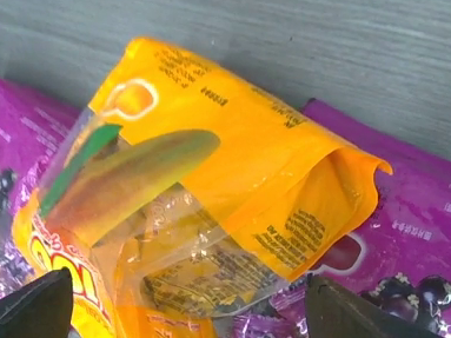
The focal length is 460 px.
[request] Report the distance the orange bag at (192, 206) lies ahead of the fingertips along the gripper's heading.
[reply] 3.2cm
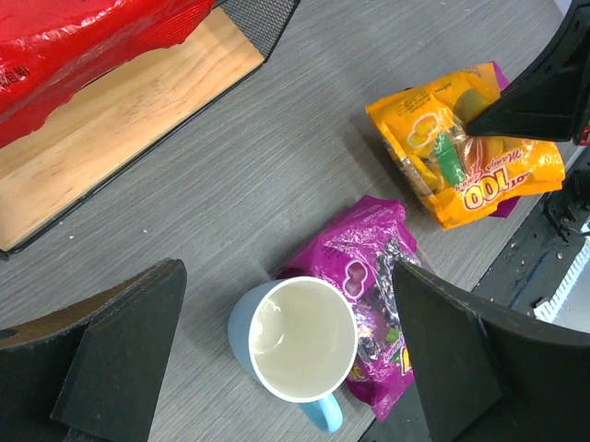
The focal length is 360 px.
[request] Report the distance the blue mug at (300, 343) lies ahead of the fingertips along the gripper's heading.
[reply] 3.4cm
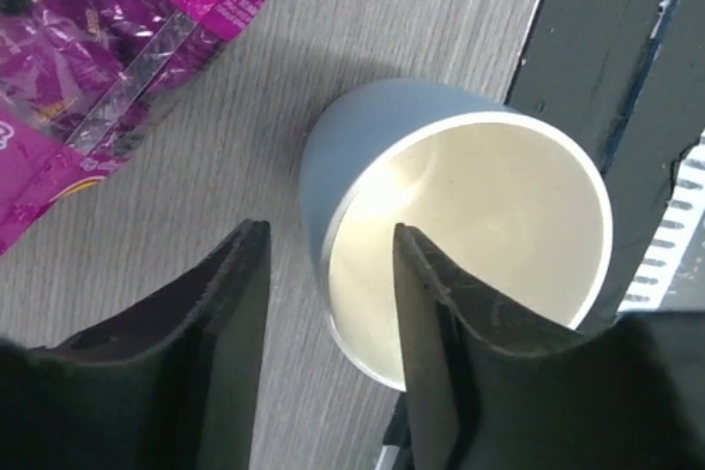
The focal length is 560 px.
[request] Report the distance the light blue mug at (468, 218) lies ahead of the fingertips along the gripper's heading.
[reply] 4.0cm
